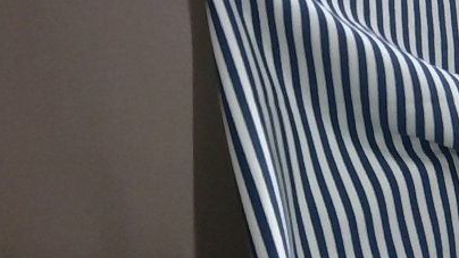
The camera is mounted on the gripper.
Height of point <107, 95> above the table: 0mm
